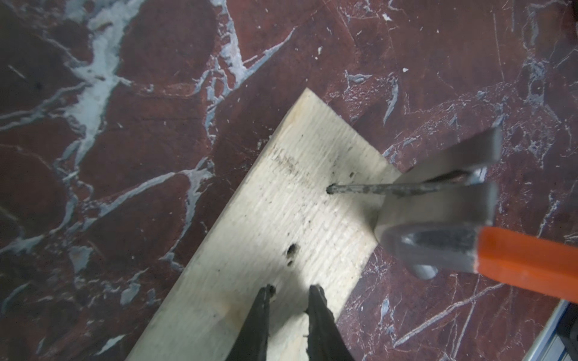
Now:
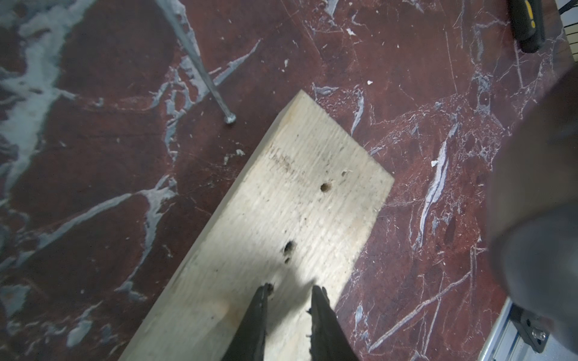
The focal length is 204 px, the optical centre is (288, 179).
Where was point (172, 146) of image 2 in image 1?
[211, 130]
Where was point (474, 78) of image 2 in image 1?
[526, 64]
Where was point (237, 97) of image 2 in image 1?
[272, 84]
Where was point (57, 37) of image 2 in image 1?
[117, 29]
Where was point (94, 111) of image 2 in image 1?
[145, 96]
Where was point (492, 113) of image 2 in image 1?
[546, 104]
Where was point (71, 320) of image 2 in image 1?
[123, 282]
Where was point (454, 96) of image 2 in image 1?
[501, 84]
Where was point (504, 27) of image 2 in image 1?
[564, 7]
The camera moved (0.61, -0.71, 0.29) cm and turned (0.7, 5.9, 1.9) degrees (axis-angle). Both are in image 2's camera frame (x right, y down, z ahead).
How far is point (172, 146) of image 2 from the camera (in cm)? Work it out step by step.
Match in image 1: (211, 130)
Lens distortion: small
Corrected for the turn = (211, 130) rotated by (-0.7, -5.9, -1.9) degrees = (185, 133)
Disparity in x = 185 − 172 = 13 px
Pixels from centre = 185 − 288 = -103 px
Depth = (focal length × move right − pixels from centre × move ahead) ÷ disparity = (204 × 0.61 − (-103) × 0.29) ÷ 13 = (124.44 − (-29.87)) ÷ 13 = 154.31 ÷ 13 = 11.9 cm
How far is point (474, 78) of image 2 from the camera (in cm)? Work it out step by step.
Match in image 1: (526, 64)
Lens distortion: small, but non-square pixels can throw off triangulation
Depth ≈ 22.5 cm
